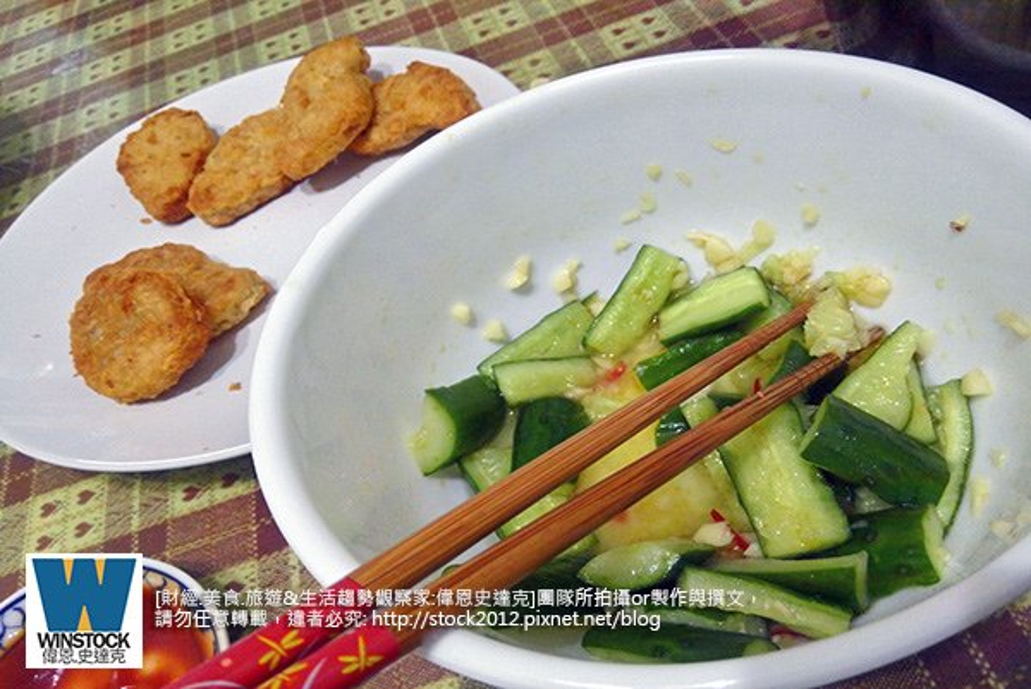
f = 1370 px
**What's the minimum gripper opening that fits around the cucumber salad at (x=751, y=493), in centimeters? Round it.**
13cm

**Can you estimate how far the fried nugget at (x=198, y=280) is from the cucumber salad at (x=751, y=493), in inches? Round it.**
9in

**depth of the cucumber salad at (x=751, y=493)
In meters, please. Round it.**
0.32m

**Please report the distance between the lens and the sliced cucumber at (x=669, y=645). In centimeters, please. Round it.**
30cm

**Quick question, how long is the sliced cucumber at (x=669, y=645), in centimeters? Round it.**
4cm

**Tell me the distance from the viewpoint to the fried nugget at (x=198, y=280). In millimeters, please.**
474mm

